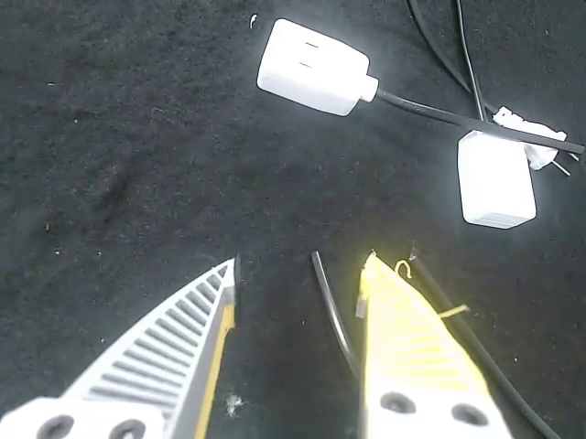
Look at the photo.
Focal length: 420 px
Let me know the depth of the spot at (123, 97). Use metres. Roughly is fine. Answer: 0.19 metres
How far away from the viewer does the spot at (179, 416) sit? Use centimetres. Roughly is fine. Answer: 7 centimetres
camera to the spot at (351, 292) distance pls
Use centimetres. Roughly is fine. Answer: 19 centimetres
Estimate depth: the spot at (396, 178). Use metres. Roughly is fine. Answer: 0.21 metres
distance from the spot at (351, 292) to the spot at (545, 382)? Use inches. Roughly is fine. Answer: 4 inches
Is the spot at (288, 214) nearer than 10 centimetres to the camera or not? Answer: No
